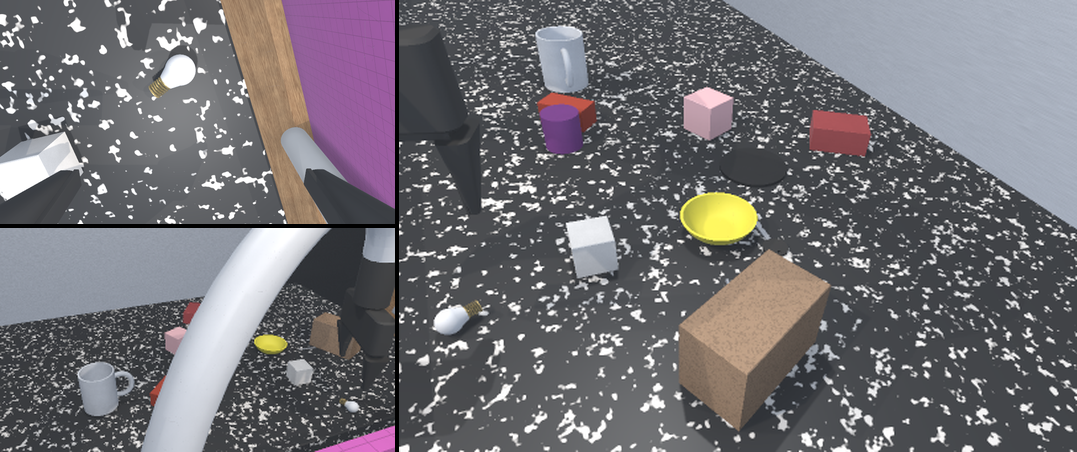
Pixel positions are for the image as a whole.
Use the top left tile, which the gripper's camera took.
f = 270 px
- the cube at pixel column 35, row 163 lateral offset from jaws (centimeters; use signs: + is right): -11
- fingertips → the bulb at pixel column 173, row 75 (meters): 0.09
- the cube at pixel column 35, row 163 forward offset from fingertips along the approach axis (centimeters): 7
